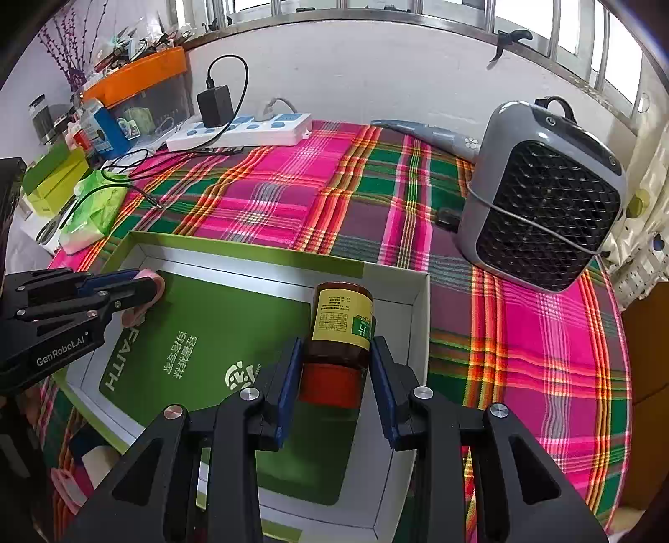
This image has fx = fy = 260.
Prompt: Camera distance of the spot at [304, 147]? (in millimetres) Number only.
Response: 305

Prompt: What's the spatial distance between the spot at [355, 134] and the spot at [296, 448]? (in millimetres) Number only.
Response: 370

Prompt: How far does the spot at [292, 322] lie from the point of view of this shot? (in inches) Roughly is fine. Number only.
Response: 6

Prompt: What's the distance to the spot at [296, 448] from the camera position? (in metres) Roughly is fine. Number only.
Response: 0.11

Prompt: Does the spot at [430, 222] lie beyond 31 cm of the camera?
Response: No.

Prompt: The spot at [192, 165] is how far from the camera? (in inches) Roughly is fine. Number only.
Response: 12

